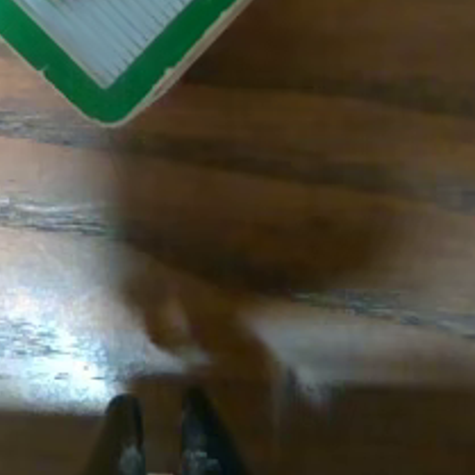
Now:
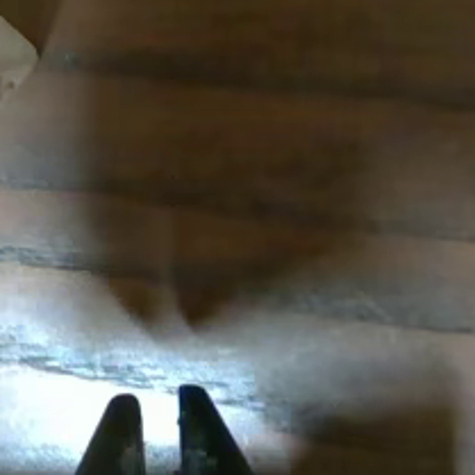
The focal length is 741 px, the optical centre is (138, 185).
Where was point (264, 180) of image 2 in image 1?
out of view
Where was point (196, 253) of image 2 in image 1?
[458, 168]
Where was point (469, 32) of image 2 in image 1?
out of view
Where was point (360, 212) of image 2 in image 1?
out of view
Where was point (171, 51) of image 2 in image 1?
out of view
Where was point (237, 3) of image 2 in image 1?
out of view
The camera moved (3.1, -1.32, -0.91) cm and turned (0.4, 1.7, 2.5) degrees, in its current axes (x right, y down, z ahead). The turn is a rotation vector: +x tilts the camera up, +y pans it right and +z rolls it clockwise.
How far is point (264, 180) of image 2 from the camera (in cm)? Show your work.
In image 1: out of view, so can't triangulate
Depth by eye ≈ 10.4 cm
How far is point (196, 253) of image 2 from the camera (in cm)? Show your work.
In image 1: (458, 168)
Lens distortion: small
With the camera's turn undone = (458, 168) rotated by (-0.4, -1.7, -2.5) degrees = (431, 160)
Parallax in x = 431 − 196 = 235 px
Pixels from centre = 431 − 138 = 293 px
Depth = (focal length × move right − pixels from centre × move ahead) ÷ parallax = (741 × 3.1 − 293 × (-0.91)) ÷ 235 = (2297.1 − (-266.63)) ÷ 235 = 2563.73 ÷ 235 = 10.9 cm
